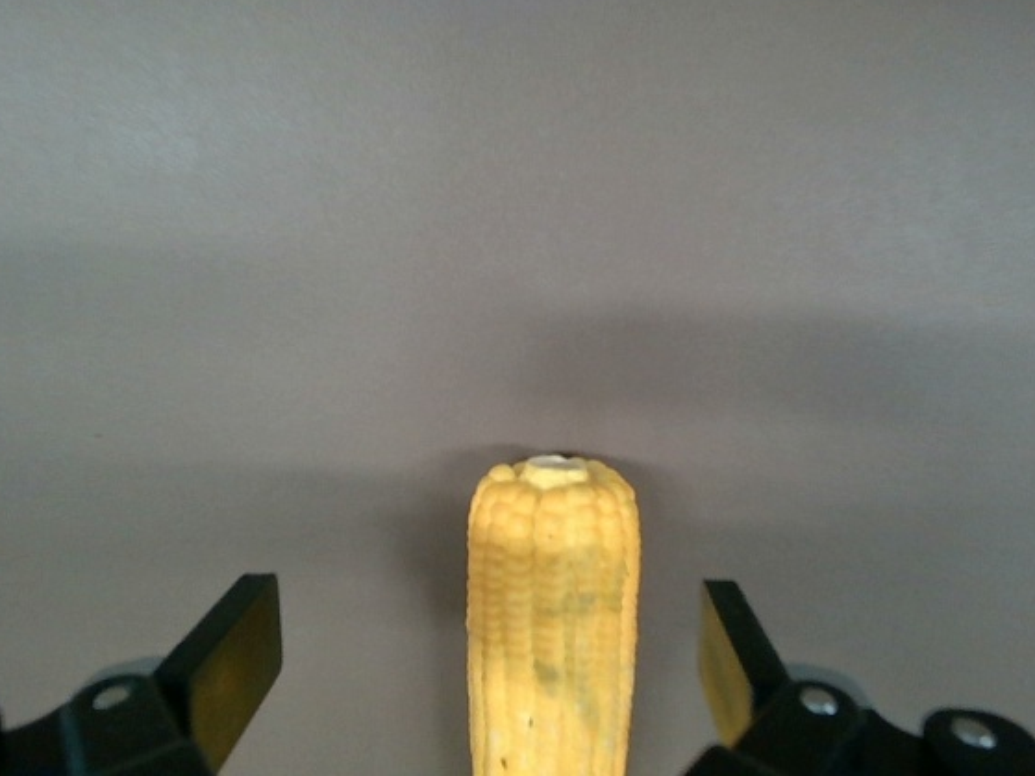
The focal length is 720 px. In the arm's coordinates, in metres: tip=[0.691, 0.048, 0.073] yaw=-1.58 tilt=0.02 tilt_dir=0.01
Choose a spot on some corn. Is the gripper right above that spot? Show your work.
Corn: at (552, 517)
Spot straight below the gripper: (503, 535)
Error right in the picture ≈ 0.014 m
Error up in the picture ≈ 0.005 m
Picture right, in the arm's axes = (cos(yaw), sin(yaw)) = (cos(-1.58), sin(-1.58)) = (-0.009, -1.000)
Picture up, in the arm's axes = (-sin(yaw), cos(yaw)) = (1.000, -0.009)
Move = error right × picture right + error up × picture up = 0.014 × (-0.009, -1.000) + 0.005 × (1.000, -0.009) = (0.005, -0.014) m
New position = tip + move = (0.691, 0.048) + (0.005, -0.014) = (0.696, 0.034) m
Distance to move = √(0.005² + (-0.014)²) = 0.015 m
Lined up (within 0.02 m)? 0.015 < 0.02, so yes
